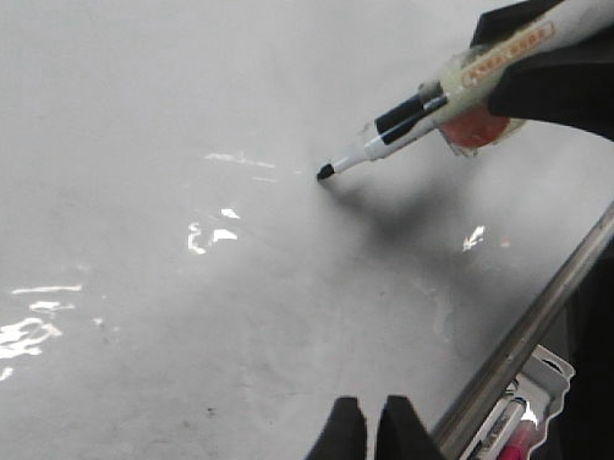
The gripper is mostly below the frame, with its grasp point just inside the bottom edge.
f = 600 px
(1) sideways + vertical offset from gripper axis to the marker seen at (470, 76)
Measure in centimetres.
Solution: Move the gripper 3.6 centimetres to the right and 6.1 centimetres up.
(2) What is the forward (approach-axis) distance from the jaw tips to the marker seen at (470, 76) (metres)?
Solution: It's 0.125 metres.
